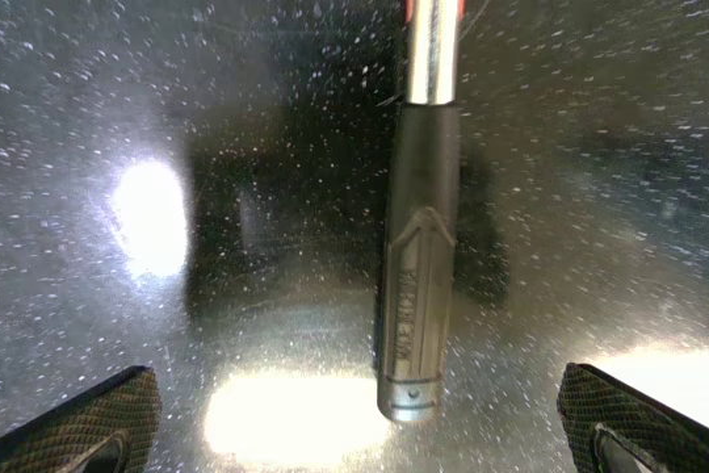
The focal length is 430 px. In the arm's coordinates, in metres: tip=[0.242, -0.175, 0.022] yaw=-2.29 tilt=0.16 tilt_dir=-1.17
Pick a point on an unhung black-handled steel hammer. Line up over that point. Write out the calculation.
Unhung black-handled steel hammer: at (416, 263)
Where the gripper would land: (358, 336)
Gap right in the picture: about 0.012 m
Gap up in the picture: about 0.025 m
Picture right, in the arm's axes = (cos(yaw), sin(yaw)) = (cos(-2.29), sin(-2.29)) = (-0.659, -0.752)
Picture up, in the arm's axes = (-sin(yaw), cos(yaw)) = (0.752, -0.659)
Move = gap right * picture right + gap up * picture up = 0.012 * (-0.659, -0.752) + 0.025 * (0.752, -0.659) = (0.011, -0.025) m
New position = tip + move = (0.242, -0.175) + (0.011, -0.025) = (0.253, -0.200) m
Distance to move = sqrt(0.011^2 + (-0.025)^2) = 0.027 m
Already lined up (within 0.02 m)? 0.027 >= 0.02, so no
